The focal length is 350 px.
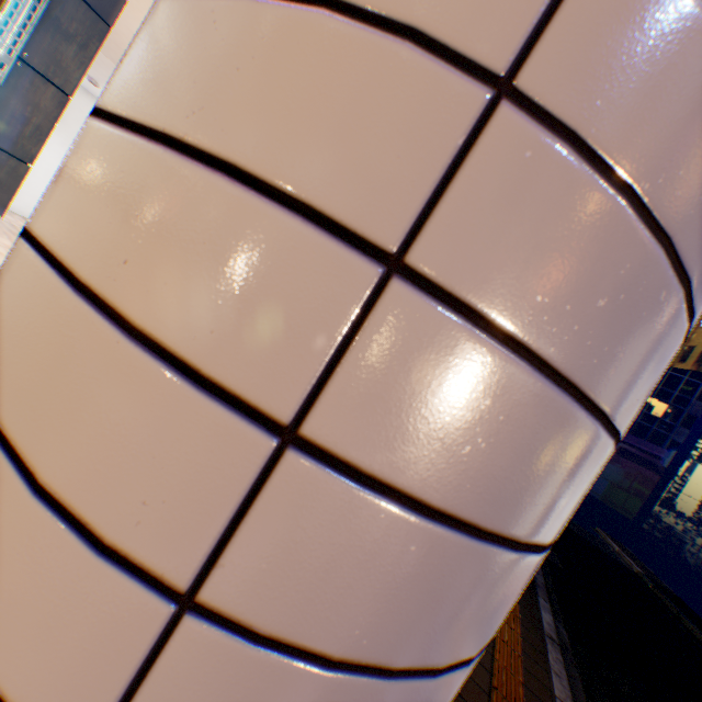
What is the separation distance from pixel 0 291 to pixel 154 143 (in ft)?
1.44

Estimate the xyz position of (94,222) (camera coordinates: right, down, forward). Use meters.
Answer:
(-0.44, -0.22, 0.60)

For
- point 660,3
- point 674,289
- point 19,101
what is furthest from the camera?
point 19,101

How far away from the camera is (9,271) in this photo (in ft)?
2.27

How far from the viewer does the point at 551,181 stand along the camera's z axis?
49 centimetres

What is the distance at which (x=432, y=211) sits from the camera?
0.48 m

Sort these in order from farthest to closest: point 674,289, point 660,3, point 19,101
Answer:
point 19,101 → point 674,289 → point 660,3

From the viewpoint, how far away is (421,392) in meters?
0.50

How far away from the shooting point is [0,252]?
684 cm

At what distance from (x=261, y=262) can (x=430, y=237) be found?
0.24 m

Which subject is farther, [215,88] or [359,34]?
[215,88]

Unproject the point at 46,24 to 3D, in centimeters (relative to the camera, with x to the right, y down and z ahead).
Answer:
(-197, -211, 227)

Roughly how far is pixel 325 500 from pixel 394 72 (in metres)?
0.60

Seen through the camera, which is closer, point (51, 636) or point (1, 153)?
point (51, 636)

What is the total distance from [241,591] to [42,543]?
31 centimetres

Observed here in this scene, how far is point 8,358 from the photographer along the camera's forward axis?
0.62 meters

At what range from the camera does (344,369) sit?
0.49 metres

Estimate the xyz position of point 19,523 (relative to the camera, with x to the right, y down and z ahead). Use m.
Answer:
(-0.50, 0.26, 0.53)

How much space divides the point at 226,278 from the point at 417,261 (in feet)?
0.88

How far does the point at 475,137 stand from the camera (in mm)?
475

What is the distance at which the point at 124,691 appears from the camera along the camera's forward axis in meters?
0.50

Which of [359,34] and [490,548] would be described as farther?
[490,548]

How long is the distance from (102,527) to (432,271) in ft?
1.94
